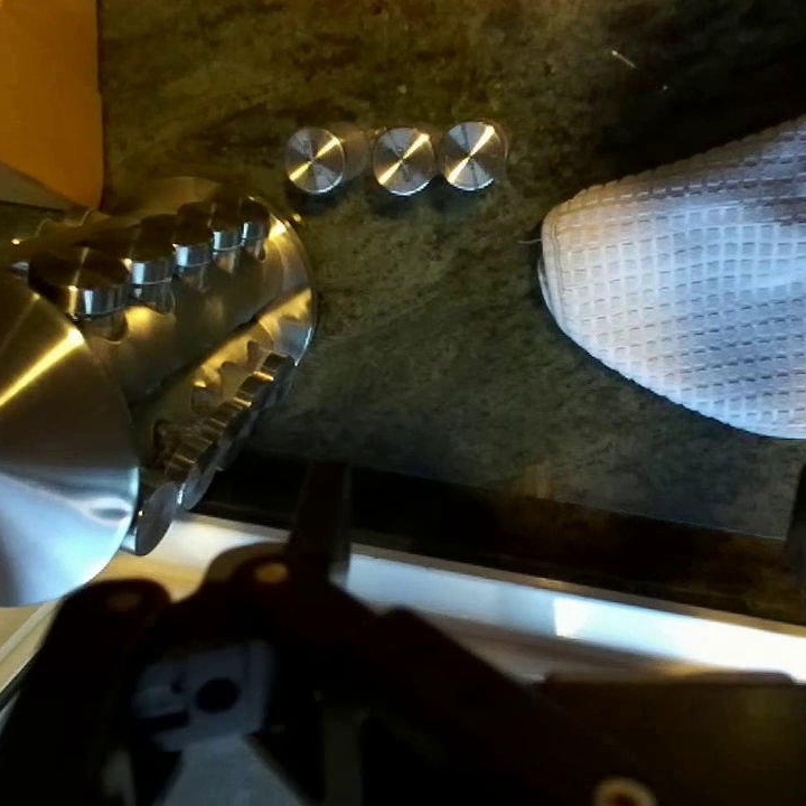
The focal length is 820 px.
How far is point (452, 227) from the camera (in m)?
0.652
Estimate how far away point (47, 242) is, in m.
0.416
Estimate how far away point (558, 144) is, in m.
0.619
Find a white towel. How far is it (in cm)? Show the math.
Pixel: (725, 259)
Opposite edges: (698, 156), (792, 437)
Size in pixels = √((792 − 698)² + (437 − 156)²) = 296 px
Real size ≈ 22.4 cm
Depth = focal length × real size / size in pixels = 820 × 22.4 / 296 = 62.1 cm
